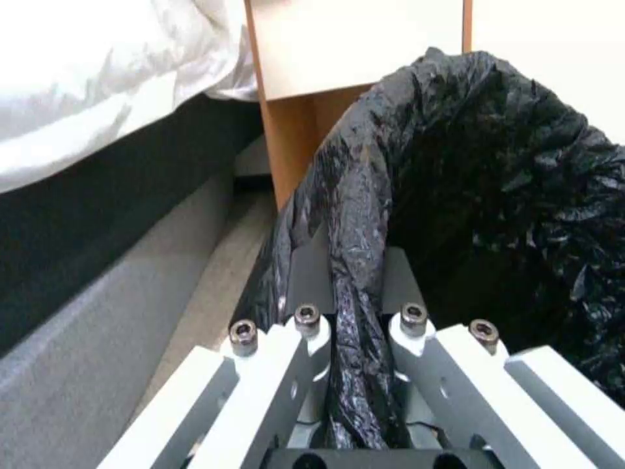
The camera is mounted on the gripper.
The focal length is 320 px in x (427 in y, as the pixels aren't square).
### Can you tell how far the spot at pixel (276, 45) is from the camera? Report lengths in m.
0.601

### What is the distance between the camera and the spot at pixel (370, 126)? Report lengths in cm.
13.2

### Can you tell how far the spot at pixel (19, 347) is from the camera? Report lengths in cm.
33.7

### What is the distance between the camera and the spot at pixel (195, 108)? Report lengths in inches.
22.7

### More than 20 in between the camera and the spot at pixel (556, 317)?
no

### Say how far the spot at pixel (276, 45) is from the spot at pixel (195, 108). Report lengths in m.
0.175

